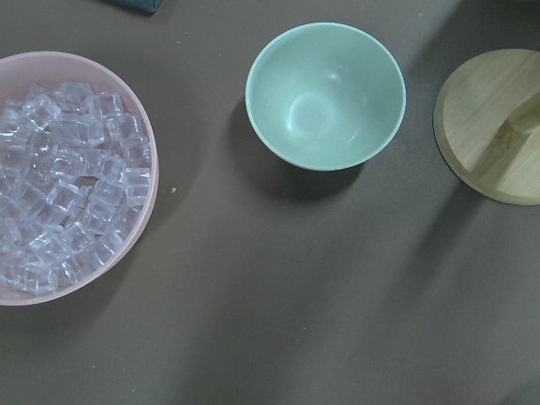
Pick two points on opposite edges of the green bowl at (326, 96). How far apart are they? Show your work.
Physical size ~ 13.4 cm
Edges: (246, 96), (405, 96)
Size in the image = 405 - 246 = 159 px
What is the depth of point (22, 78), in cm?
37.4
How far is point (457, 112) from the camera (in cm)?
40.4
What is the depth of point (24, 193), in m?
0.375
